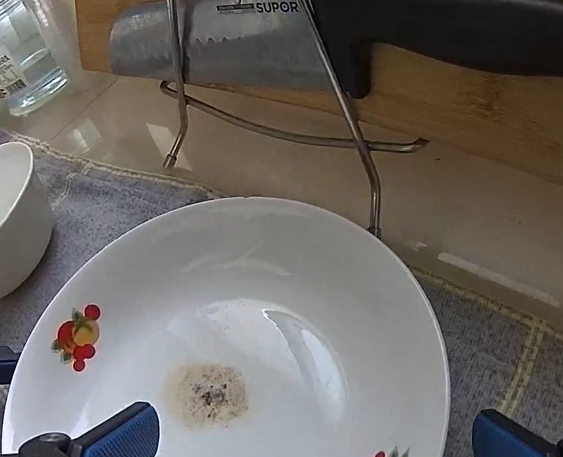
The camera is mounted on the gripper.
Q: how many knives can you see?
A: there is one knife.
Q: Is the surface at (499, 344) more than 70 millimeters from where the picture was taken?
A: Yes.
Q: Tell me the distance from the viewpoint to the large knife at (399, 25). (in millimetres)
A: 153 millimeters.
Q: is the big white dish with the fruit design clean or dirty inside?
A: it's dirty, with a brownish speckled stain inside.
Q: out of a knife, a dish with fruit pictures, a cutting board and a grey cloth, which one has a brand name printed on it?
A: knife
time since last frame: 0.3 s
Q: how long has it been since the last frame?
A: 0.3 s
